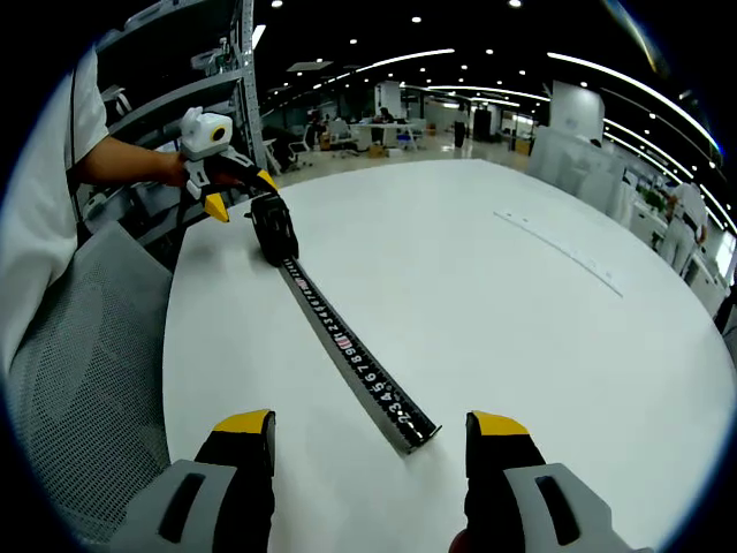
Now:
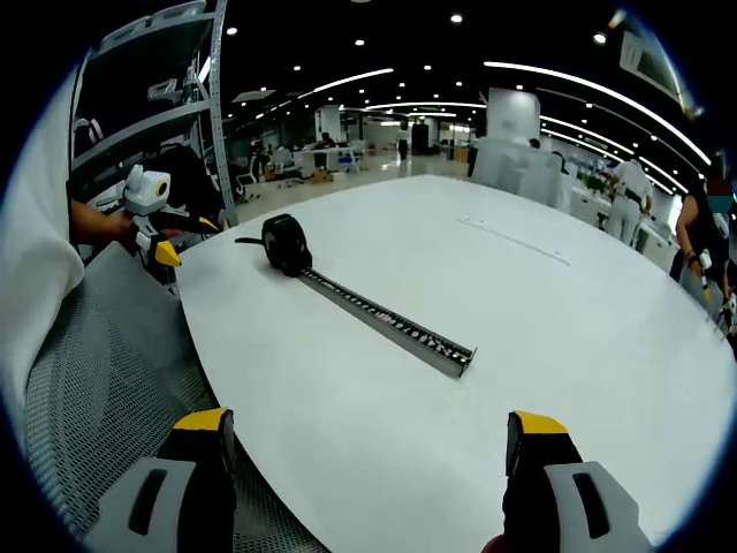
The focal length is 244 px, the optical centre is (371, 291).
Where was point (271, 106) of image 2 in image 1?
[328, 77]
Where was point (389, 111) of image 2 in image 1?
[452, 93]
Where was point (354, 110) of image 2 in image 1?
[415, 88]
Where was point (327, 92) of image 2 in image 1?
[387, 68]
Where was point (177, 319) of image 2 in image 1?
[167, 296]
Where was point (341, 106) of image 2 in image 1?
[402, 83]
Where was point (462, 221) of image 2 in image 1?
[501, 219]
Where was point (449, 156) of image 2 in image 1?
[511, 146]
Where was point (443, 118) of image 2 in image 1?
[507, 106]
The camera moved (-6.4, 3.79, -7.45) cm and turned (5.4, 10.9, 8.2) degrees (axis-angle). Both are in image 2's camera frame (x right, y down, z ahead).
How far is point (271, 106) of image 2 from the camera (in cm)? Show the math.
In image 1: (328, 77)
Lens distortion: too large to triangulate
Estimated depth ~ 441.5 cm
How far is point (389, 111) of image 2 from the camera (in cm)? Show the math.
In image 1: (452, 93)
Lens distortion: too large to triangulate
Estimated depth ~ 494.3 cm
